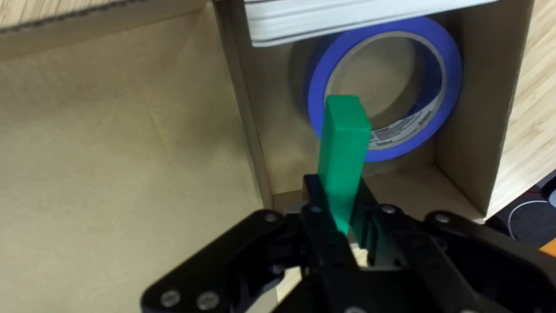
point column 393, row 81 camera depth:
23.4 centimetres
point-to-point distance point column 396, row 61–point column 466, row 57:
4.3 centimetres
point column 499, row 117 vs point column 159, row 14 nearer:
Point column 159, row 14
